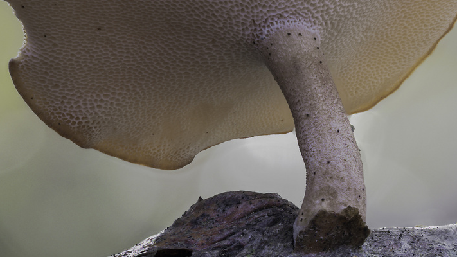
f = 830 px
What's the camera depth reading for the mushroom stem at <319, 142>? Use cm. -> 7.7 centimetres
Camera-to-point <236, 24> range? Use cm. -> 8.3 centimetres
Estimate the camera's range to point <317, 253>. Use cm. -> 7.0 centimetres
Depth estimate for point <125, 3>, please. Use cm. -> 8.2 centimetres
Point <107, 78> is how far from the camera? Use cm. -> 9.1 centimetres
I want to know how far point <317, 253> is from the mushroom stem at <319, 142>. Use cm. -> 1.1 centimetres
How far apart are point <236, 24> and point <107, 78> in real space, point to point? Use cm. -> 1.7 centimetres
